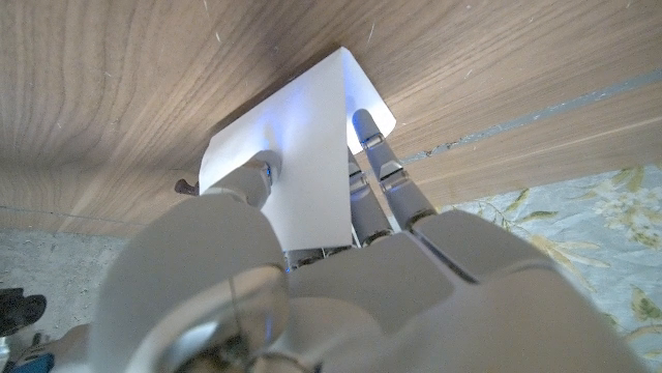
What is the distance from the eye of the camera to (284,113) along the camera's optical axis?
149 mm

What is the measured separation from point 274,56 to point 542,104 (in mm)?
249

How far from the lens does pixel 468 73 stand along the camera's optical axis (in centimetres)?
17.9

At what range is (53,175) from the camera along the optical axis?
0.307m

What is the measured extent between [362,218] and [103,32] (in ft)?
0.581

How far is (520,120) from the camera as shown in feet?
0.799

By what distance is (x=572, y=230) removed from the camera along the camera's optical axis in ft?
1.239

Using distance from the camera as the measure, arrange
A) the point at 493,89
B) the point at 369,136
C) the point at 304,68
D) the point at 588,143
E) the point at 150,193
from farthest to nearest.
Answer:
the point at 150,193
the point at 588,143
the point at 493,89
the point at 304,68
the point at 369,136

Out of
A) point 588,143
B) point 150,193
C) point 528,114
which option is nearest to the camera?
point 528,114

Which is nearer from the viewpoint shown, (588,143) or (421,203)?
(421,203)

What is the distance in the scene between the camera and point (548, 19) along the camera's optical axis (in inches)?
5.58

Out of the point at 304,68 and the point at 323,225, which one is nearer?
the point at 323,225

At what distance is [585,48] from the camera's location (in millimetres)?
163

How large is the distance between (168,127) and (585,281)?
601 millimetres

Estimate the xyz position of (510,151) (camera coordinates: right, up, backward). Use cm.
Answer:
(24.9, 4.9, -31.2)

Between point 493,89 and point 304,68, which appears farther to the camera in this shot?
point 493,89

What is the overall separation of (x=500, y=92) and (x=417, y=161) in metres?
0.132

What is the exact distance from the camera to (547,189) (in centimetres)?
40.7

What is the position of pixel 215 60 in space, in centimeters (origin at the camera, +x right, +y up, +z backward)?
(-7.4, 8.1, -15.6)

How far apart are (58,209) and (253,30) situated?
570 millimetres

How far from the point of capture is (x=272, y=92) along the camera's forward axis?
0.184 meters

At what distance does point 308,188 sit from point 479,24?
0.463ft

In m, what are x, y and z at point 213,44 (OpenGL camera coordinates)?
(-0.070, 0.085, -0.145)
